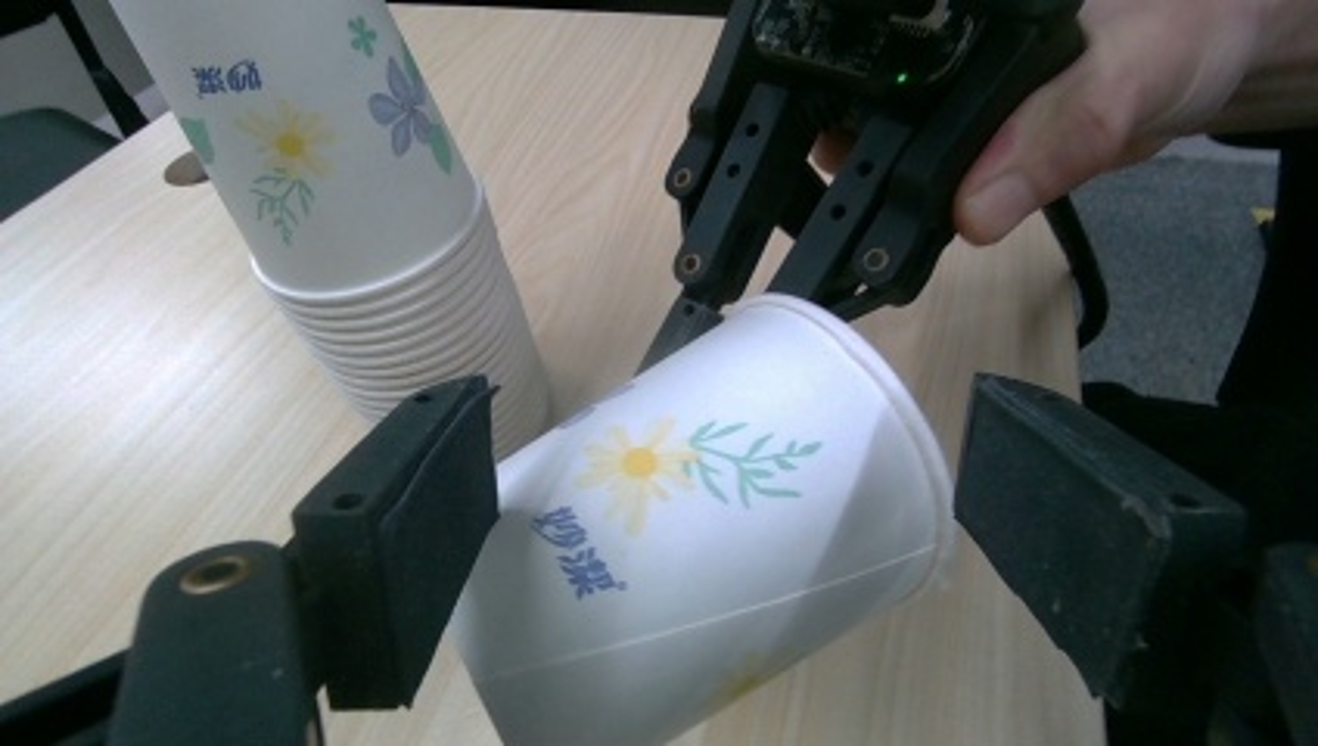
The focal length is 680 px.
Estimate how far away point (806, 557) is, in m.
0.099
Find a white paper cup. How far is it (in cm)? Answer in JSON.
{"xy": [725, 508], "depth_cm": 9.2}
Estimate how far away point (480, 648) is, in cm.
9.1
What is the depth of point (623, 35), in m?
0.506
